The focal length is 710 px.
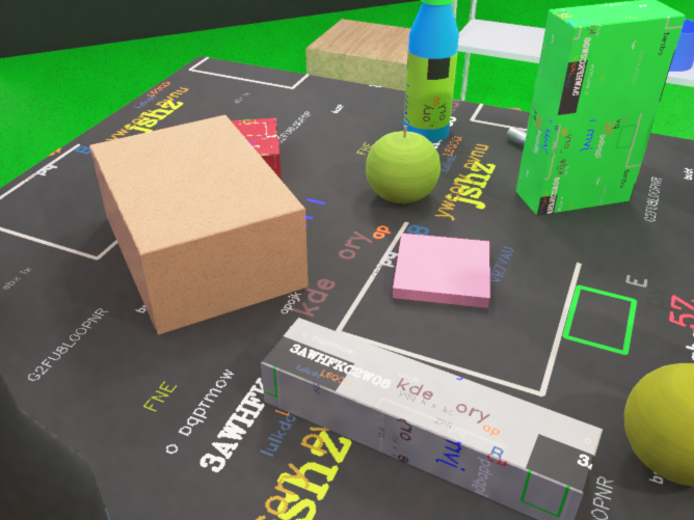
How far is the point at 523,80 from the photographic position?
258.1 centimetres

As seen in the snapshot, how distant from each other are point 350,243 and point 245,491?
0.810 feet

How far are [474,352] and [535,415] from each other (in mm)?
96

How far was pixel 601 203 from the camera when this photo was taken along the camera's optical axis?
0.636m

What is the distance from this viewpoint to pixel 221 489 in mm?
403

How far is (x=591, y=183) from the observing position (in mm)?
618

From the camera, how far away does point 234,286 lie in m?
0.510

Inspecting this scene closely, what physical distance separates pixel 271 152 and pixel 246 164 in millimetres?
114

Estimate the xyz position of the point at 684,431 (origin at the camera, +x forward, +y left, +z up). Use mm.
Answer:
(374, -174, -89)

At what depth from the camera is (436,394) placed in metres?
0.412

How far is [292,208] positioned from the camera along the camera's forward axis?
50.0 centimetres

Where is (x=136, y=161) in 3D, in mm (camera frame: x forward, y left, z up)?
(552, 166, 78)

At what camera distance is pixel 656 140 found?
2.404 ft

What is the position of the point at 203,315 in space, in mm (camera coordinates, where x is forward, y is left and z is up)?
(511, 105, -40)

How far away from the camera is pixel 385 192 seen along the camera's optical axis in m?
0.614

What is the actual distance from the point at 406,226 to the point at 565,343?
173mm
